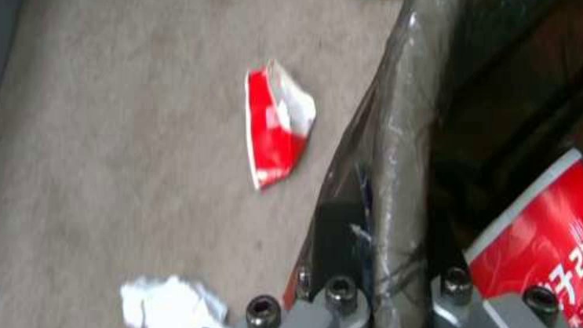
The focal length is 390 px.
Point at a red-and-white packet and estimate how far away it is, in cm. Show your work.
Pixel: (282, 111)
Edges: (245, 124), (312, 123)
Span in pixels = √((312 − 245)² + (124 − 123)²) = 67 px
Actual span ≈ 10.1 cm
Distance = focal length × actual span ÷ span in pixels = 390 × 10.1 ÷ 67 = 58.8 cm
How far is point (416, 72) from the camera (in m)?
0.112
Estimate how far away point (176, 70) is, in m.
0.681
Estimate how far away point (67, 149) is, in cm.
66.2
